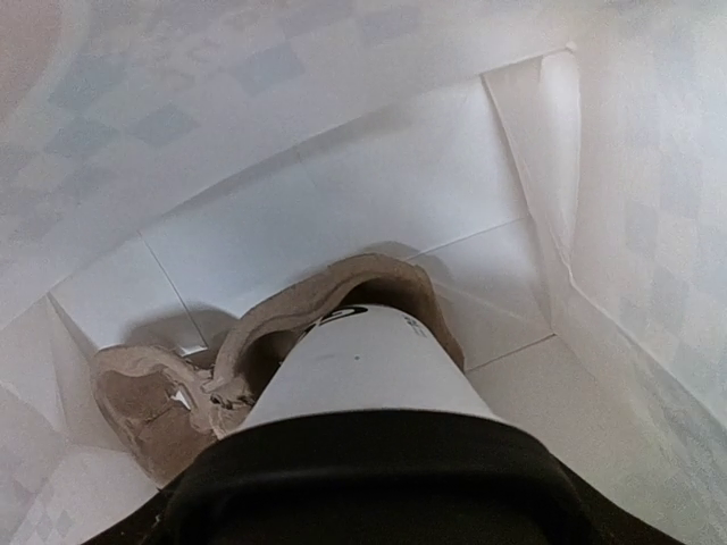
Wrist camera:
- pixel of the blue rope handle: Not in view.
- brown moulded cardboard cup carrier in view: True.
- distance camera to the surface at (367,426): 68 millimetres.
